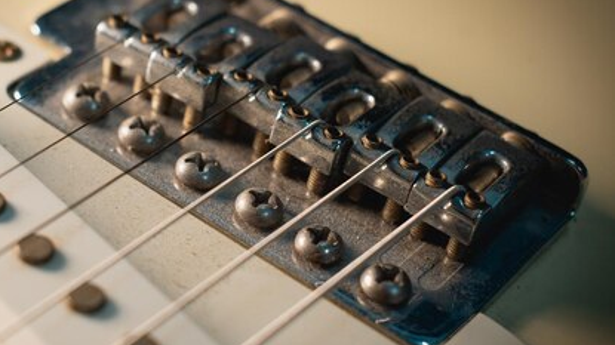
> Tell me how long the metal hardware at x=344, y=138 is, end to end. A rough figure will do. Spell it out.
Eight centimetres
> Say the depth of the metal hardware at x=344, y=138. A rough figure will do. Spell it out.
Twenty-seven centimetres
